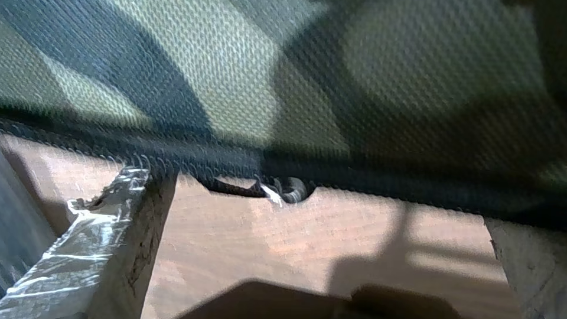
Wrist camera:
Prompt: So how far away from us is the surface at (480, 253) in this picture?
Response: 267 mm

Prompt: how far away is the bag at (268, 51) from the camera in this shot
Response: 81 mm

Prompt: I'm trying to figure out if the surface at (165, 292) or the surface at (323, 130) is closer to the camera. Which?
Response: the surface at (323, 130)

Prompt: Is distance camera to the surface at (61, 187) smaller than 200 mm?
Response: nope

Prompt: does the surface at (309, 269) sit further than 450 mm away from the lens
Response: nope

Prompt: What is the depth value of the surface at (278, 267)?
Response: 343 mm

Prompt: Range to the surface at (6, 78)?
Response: 82 mm

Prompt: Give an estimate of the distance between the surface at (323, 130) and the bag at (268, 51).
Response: 21 mm

